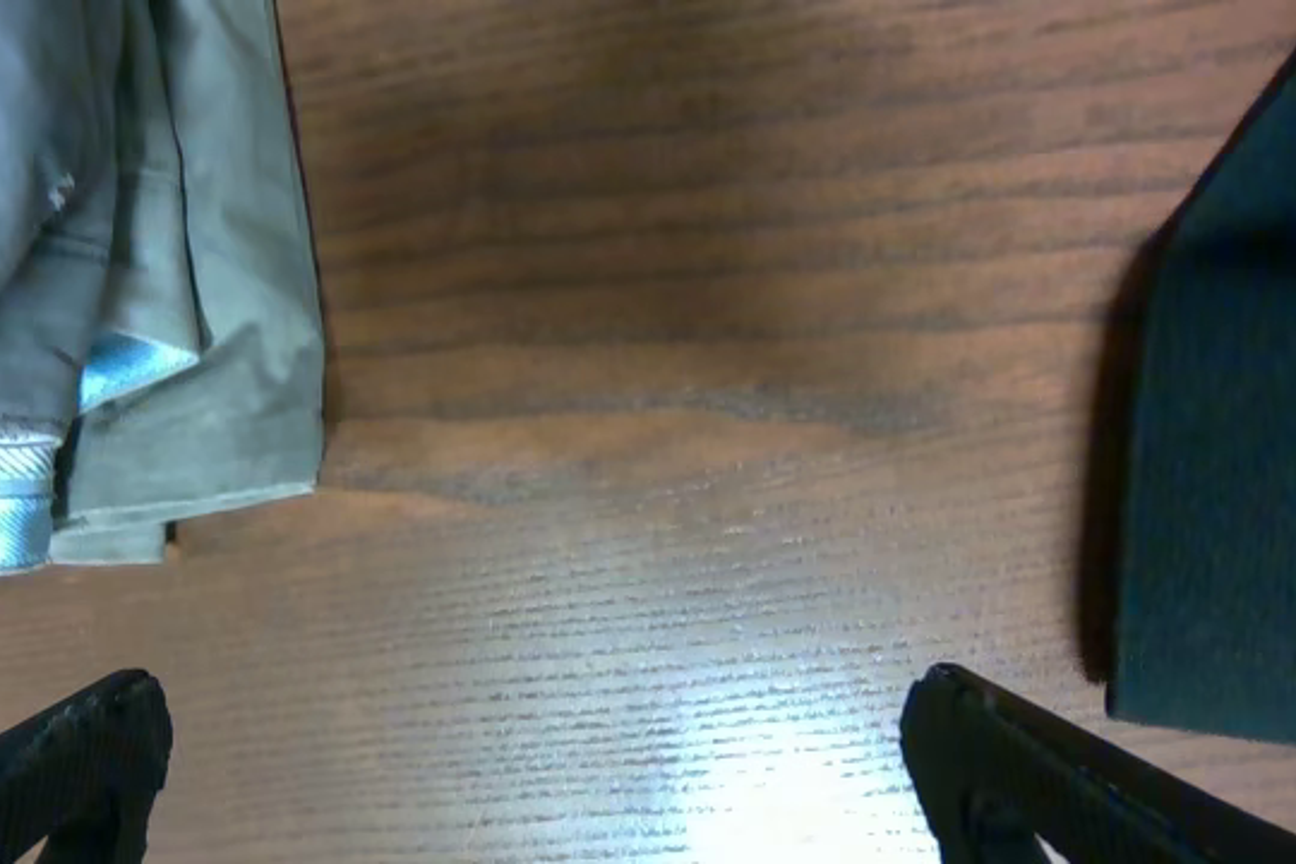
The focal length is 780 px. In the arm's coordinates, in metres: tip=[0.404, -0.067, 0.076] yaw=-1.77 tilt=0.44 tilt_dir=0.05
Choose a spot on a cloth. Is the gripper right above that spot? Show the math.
Cloth: pixel (1208, 668)
Going straight down, the gripper lands at: (577, 567)
Error right in the picture ≈ 0.132 m
Error up in the picture ≈ -0.016 m
Picture right, in the arm's axes = (cos(yaw), sin(yaw)) = (cos(-1.77), sin(-1.77)) = (-0.198, -0.980)
Picture up, in the arm's axes = (-sin(yaw), cos(yaw)) = (0.980, -0.198)
Move = error right × picture right + error up × picture up = 0.132 × (-0.198, -0.980) + (-0.016) × (0.980, -0.198) = (-0.042, -0.126) m
Goal = tip + move = (0.404, -0.067) + (-0.042, -0.126) = (0.362, -0.193) m
Length of the move = √((-0.042)² + (-0.126)²) = 0.133 m
Lined up (within 0.02 m)? 0.133 ≥ 0.02, so no
